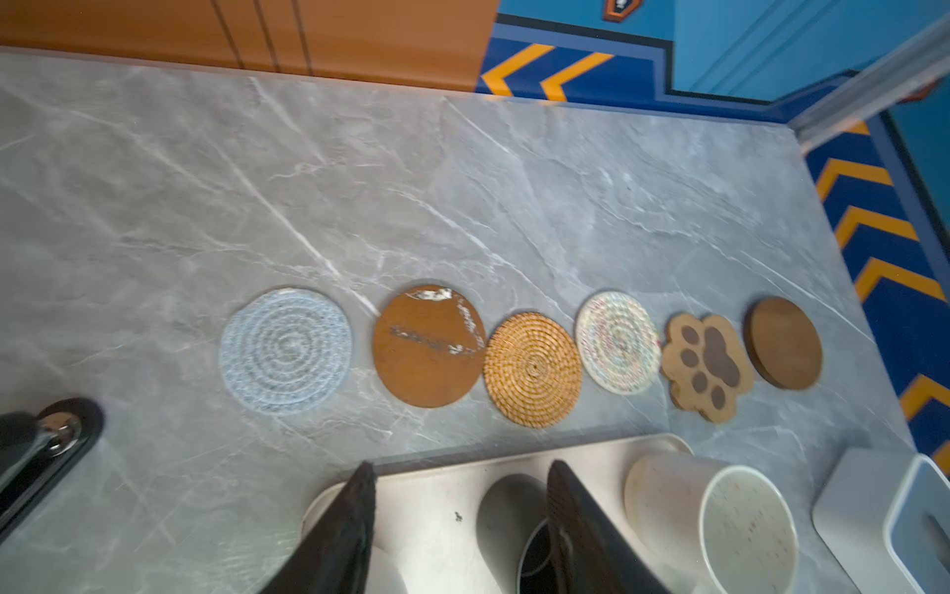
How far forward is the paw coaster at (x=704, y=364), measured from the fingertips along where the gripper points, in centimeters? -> About 24.4 cm.
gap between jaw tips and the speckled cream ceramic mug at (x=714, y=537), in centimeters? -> About 34.5 cm.
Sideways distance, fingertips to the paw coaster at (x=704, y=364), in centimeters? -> Right: 28.3 cm.
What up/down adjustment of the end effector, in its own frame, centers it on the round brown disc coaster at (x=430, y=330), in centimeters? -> Down: 8.7 cm.
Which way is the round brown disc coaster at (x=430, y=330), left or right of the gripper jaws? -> Left.
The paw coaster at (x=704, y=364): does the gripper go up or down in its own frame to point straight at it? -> Down.
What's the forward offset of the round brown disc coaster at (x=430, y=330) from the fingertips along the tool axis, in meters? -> About 0.209 m.
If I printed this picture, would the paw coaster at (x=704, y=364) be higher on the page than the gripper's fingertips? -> Yes.
